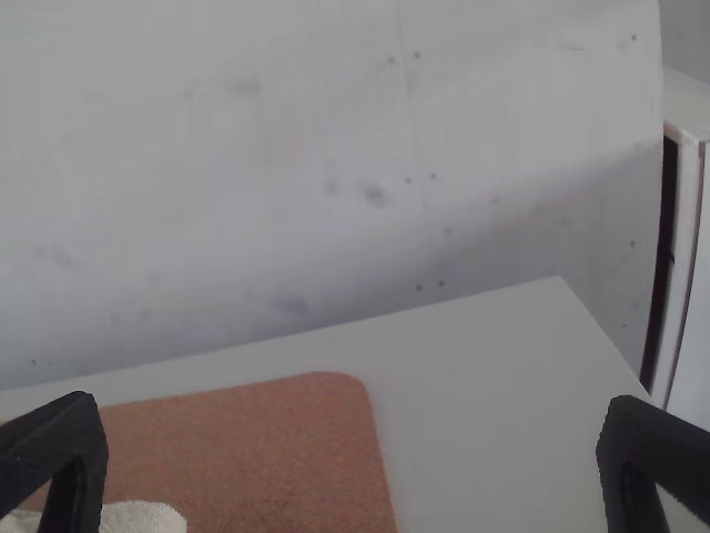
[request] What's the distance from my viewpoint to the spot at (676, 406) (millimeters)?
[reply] approximately 1009mm
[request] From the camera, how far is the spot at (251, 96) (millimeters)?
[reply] approximately 709mm
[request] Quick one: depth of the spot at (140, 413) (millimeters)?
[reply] approximately 439mm
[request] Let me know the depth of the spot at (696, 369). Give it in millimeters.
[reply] approximately 968mm
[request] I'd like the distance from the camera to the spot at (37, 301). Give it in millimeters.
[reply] approximately 763mm
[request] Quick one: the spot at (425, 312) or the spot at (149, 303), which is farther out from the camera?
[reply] the spot at (149, 303)
